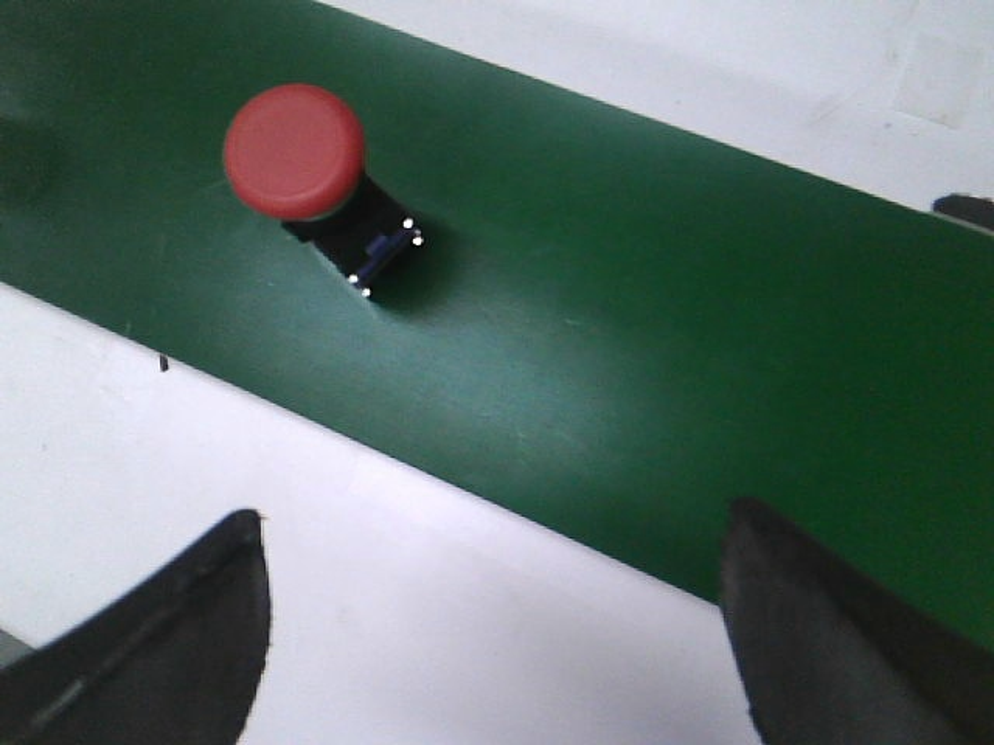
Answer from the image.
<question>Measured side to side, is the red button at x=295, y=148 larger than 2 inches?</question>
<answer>No</answer>
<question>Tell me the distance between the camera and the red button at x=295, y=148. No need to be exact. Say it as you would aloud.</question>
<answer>Seven inches</answer>
